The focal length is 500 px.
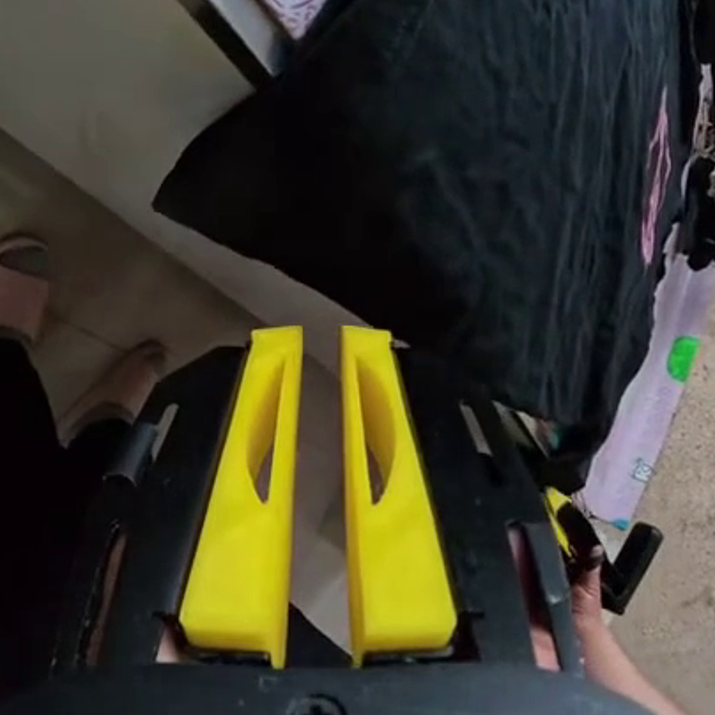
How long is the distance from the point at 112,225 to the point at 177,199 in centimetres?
78.6

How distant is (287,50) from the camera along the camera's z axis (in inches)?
4.72

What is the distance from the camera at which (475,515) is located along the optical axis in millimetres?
80

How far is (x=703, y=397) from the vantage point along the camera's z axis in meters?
1.193

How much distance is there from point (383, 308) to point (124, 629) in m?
0.174

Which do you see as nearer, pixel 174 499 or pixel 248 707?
pixel 248 707

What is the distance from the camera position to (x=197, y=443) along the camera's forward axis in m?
0.088

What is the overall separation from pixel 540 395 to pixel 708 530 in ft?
3.874

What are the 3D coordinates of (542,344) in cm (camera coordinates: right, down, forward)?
(11.6, -0.8, 30.0)

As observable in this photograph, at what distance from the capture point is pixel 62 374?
2.794 feet

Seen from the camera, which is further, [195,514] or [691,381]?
[691,381]

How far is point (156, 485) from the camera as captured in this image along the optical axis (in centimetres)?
8.0

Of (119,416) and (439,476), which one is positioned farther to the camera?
(119,416)

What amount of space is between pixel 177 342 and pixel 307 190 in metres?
0.943

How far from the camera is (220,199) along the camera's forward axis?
0.519ft

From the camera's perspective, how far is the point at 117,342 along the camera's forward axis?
3.014 ft

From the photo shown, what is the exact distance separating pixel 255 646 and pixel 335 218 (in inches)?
5.56

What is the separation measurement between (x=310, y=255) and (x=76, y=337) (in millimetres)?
841

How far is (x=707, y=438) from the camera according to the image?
1.154 metres

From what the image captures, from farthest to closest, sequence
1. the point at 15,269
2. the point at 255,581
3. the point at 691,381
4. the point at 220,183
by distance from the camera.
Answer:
the point at 691,381, the point at 15,269, the point at 220,183, the point at 255,581

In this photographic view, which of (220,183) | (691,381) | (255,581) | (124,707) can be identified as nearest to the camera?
(124,707)

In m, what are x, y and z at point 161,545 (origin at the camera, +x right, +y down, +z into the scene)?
(-0.030, 0.030, 0.071)

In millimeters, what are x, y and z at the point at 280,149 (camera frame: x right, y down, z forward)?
(-24, -65, 147)
